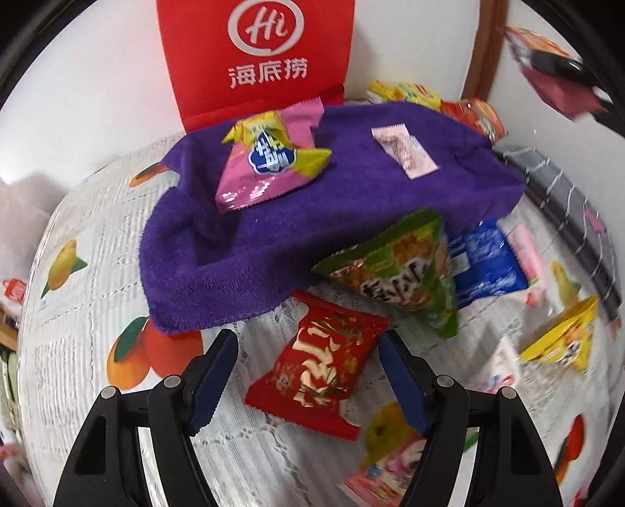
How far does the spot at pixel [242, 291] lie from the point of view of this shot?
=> About 11.9 centimetres
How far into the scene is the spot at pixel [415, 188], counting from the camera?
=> About 20.4 centimetres
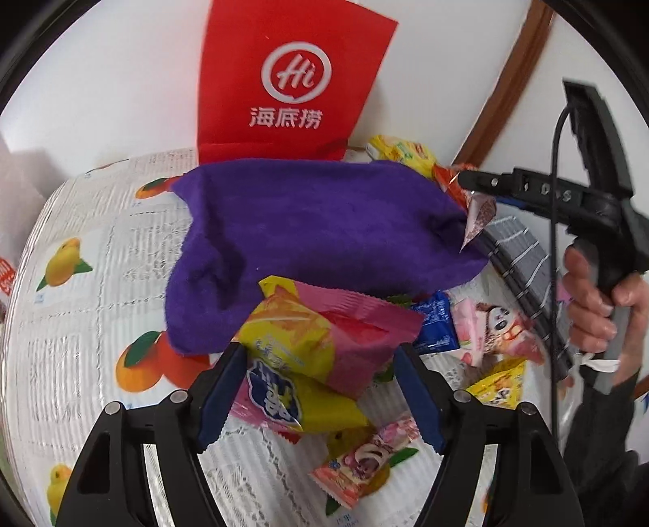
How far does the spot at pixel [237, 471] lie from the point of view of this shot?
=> About 12.3 centimetres
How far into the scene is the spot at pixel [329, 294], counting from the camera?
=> About 12.6 centimetres
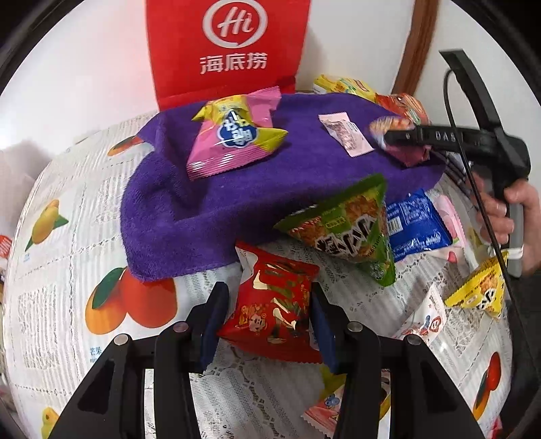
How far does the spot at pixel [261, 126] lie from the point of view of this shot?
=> About 18.8 centimetres
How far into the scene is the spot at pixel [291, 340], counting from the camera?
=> About 8.7 centimetres
